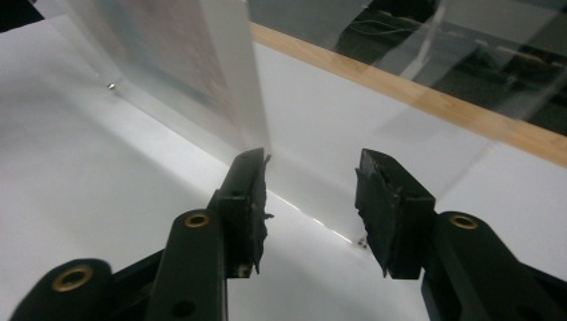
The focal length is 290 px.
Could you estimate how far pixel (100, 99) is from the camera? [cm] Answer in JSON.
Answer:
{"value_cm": 32.8}
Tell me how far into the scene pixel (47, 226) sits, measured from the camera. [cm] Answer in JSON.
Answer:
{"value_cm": 22.5}
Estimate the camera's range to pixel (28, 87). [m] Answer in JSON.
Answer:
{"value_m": 0.336}
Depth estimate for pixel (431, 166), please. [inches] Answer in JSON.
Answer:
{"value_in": 11.2}
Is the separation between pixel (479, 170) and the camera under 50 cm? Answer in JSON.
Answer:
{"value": true}
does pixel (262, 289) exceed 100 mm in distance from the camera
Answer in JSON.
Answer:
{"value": true}
